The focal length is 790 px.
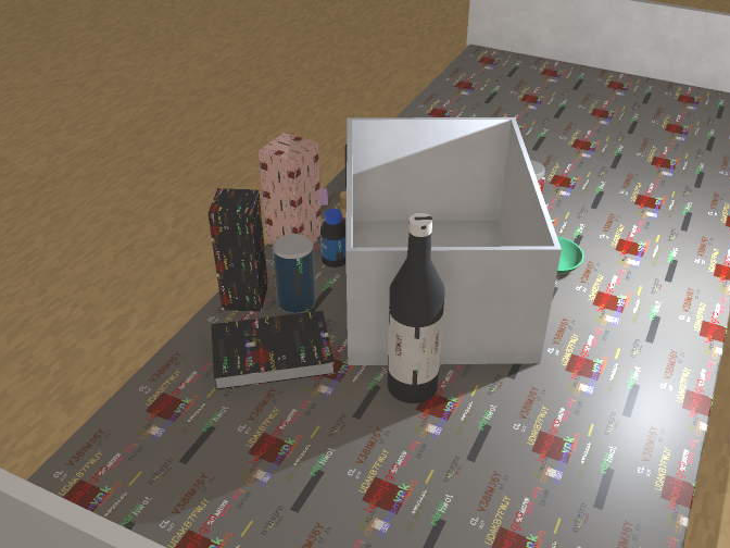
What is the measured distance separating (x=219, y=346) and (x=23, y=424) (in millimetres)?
1146

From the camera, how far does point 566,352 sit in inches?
49.35

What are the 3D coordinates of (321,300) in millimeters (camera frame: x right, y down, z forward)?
(-75, 45, 1356)

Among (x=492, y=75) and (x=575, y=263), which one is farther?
(x=492, y=75)

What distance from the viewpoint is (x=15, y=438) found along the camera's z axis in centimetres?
207.4

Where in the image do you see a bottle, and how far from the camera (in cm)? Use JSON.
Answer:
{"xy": [334, 239], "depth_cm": 139.2}

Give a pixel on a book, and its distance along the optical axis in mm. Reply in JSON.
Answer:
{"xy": [271, 349], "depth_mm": 1225}

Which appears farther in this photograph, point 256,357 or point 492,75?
point 492,75

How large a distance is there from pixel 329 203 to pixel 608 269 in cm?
55.5

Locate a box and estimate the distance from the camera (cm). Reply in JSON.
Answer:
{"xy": [290, 187], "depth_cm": 136.7}

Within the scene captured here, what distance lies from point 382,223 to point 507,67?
32.31 inches

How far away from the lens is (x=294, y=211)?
139.4cm

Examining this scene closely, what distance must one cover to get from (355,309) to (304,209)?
1.039ft

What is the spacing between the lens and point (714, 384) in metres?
1.198

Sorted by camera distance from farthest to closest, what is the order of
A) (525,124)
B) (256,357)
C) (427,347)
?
(525,124) → (256,357) → (427,347)

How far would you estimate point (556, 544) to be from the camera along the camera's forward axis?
983 millimetres

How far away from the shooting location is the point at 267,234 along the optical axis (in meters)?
1.464

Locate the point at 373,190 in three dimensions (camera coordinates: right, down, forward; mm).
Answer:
(16, -157, 1497)

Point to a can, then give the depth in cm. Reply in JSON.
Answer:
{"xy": [294, 273], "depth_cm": 127.3}

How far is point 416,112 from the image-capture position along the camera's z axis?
6.279 feet

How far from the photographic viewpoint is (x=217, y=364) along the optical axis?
119.9 centimetres
